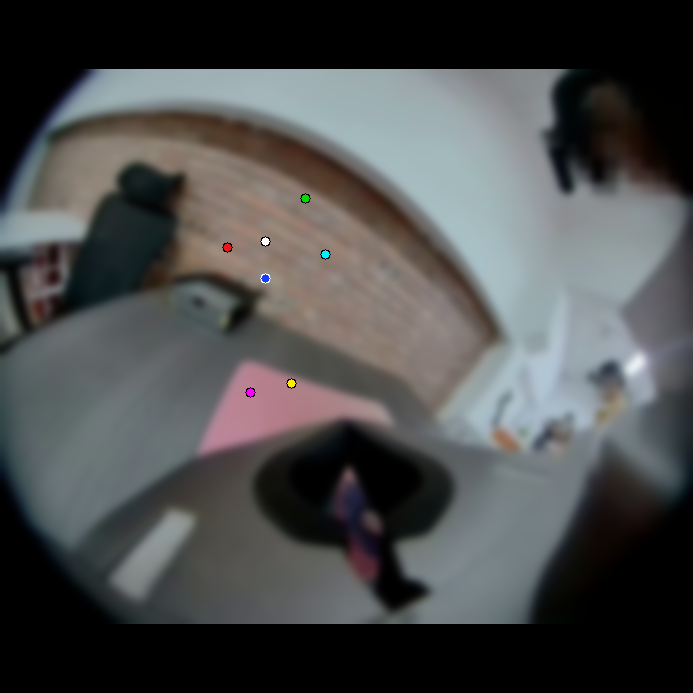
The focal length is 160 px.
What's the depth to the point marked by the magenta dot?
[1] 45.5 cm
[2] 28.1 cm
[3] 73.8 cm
2
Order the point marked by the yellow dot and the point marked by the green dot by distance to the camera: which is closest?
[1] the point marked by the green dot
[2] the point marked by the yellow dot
2
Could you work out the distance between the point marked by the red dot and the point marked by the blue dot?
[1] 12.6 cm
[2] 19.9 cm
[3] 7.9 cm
2
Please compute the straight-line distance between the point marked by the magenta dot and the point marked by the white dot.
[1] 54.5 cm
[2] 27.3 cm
1
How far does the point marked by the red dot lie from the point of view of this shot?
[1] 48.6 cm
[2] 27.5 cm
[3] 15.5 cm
1
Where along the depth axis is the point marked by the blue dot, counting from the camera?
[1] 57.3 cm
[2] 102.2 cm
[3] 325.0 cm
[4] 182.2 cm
1
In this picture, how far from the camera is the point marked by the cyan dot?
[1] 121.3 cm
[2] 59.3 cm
2
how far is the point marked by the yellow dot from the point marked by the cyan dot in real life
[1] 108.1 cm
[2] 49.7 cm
2
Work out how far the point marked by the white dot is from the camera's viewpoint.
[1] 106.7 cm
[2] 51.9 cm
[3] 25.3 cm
2
